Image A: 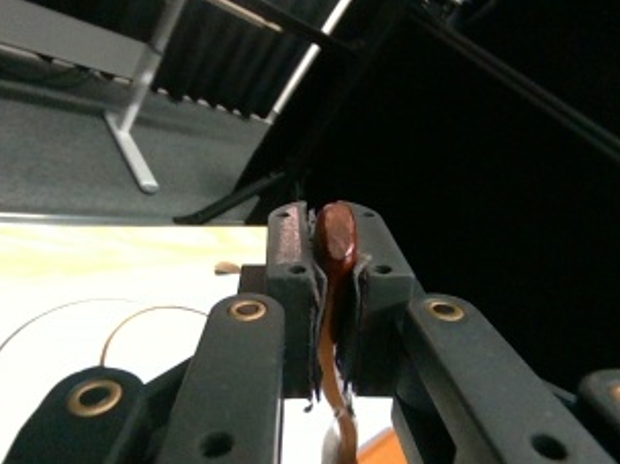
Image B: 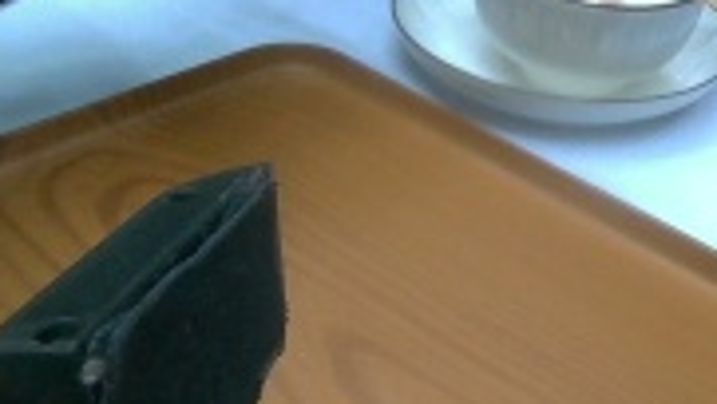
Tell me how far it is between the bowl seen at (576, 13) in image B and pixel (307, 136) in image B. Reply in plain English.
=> Measured in 3D, the distance from the bowl seen at (576, 13) in image B to pixel (307, 136) in image B is 130 mm.
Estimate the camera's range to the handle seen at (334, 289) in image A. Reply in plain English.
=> The z-distance from the camera to the handle seen at (334, 289) in image A is 87 mm.
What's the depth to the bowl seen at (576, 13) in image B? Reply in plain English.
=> The depth at the bowl seen at (576, 13) in image B is 358 mm.
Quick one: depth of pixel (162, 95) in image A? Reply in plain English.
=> Pixel (162, 95) in image A has a depth from the camera of 2372 mm.
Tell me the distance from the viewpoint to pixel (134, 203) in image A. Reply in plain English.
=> In camera coordinates, pixel (134, 203) in image A has a depth of 1536 mm.
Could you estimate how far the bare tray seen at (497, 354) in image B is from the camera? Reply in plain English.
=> The depth of the bare tray seen at (497, 354) in image B is 285 mm.
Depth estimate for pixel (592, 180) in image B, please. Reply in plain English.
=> The camera's distance to pixel (592, 180) in image B comes out to 367 mm.
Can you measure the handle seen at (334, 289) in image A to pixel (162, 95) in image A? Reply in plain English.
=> Between the handle seen at (334, 289) in image A and pixel (162, 95) in image A, the distance is 2542 mm.
